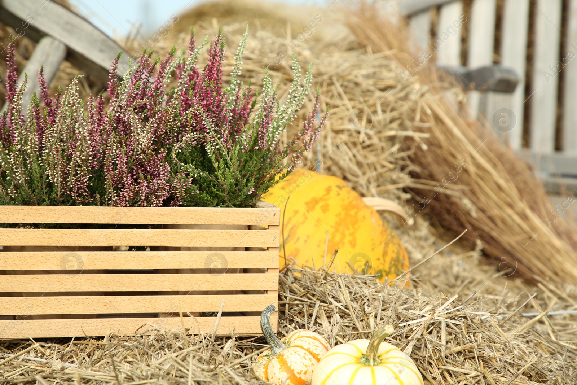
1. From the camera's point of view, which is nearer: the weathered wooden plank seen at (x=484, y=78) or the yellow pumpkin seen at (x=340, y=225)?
the yellow pumpkin
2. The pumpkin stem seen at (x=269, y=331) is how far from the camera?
0.674 meters
